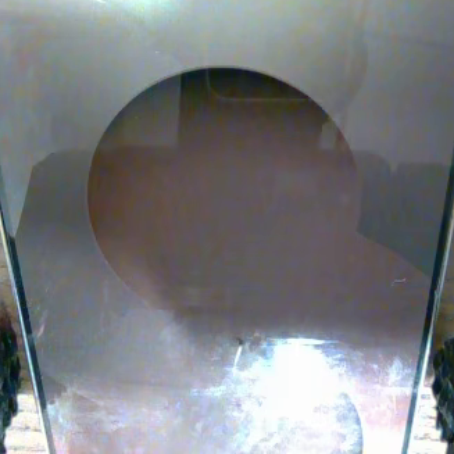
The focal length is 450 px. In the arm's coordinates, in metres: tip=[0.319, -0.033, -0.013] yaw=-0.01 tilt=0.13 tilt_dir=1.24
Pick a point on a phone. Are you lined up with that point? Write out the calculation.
Phone: pixel (225, 93)
Going straight down, the gripper lands at: (232, 363)
Error right in the image ≈ -0.002 m
Error up in the image ≈ 0.056 m
Image right, in the arm's axes = (cos(yaw), sin(yaw)) = (cos(-0.01), sin(-0.01)) = (1.000, -0.010)
Image up, in the arm's axes = (-sin(yaw), cos(yaw)) = (0.010, 1.000)
Move = error right × image right + error up × image up = -0.002 × (1.000, -0.010) + 0.056 × (0.010, 1.000) = (-0.001, 0.056) m
Target = tip + move = (0.319, -0.033) + (-0.001, 0.056) = (0.318, 0.023) m
Distance to move = √((-0.001)² + 0.056²) = 0.056 m
Lined up (within 0.02 m)? 0.056 ≥ 0.02, so no
